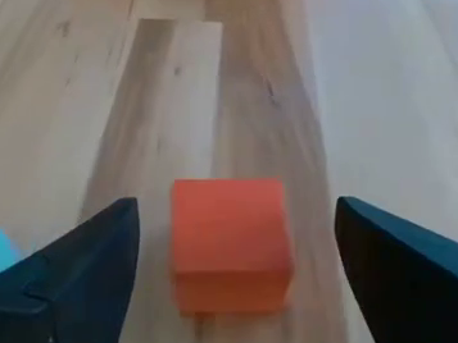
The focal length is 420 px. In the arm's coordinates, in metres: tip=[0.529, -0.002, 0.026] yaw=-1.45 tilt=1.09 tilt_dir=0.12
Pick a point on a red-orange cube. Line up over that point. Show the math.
Red-orange cube: pixel (229, 241)
Going straight down, the gripper lands at: (242, 217)
Gap right in the image ≈ -0.004 m
Gap up in the image ≈ -0.007 m
Image right, in the arm's axes = (cos(yaw), sin(yaw)) = (cos(-1.45), sin(-1.45)) = (0.121, -0.993)
Image up, in the arm's axes = (-sin(yaw), cos(yaw)) = (0.993, 0.121)
Move = gap right × image right + gap up × image up = -0.004 × (0.121, -0.993) + (-0.007) × (0.993, 0.121) = (-0.007, 0.003) m
Goal = tip + move = (0.529, -0.002) + (-0.007, 0.003) = (0.522, 0.001) m
Distance to move = √((-0.007)² + 0.003²) = 0.008 m
Already lined up (within 0.02 m)? 0.008 < 0.02, so yes
